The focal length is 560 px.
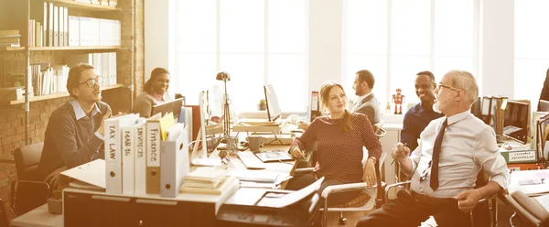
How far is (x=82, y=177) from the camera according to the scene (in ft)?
8.42

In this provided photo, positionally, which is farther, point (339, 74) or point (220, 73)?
point (339, 74)

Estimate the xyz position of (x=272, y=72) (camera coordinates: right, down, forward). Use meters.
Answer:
(-0.03, -0.50, 6.83)

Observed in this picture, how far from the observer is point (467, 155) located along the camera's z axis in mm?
3201

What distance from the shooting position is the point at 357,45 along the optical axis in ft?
22.2

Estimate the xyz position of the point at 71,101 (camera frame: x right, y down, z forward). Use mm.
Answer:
(-1362, -83, 3746)

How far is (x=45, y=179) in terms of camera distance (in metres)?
3.55

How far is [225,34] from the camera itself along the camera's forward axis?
268 inches

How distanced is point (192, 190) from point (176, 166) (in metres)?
0.13

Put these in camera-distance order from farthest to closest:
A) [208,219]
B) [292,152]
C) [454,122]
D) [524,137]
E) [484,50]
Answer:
[484,50], [524,137], [292,152], [454,122], [208,219]

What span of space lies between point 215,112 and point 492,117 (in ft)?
8.96

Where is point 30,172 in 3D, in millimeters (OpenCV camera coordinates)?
(-1633, 395, 3734)

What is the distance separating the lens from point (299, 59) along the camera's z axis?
22.4ft

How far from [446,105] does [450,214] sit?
63 cm

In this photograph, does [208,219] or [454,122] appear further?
[454,122]

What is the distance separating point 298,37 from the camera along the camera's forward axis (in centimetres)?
681

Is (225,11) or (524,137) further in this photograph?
(225,11)

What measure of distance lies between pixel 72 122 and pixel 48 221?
124 centimetres

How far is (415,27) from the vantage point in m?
6.75

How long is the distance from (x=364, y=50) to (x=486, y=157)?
12.4 ft

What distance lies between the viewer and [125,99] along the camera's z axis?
247 inches

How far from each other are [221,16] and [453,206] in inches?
170

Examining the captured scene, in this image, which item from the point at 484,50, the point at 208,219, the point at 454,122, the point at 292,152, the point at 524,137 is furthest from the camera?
the point at 484,50
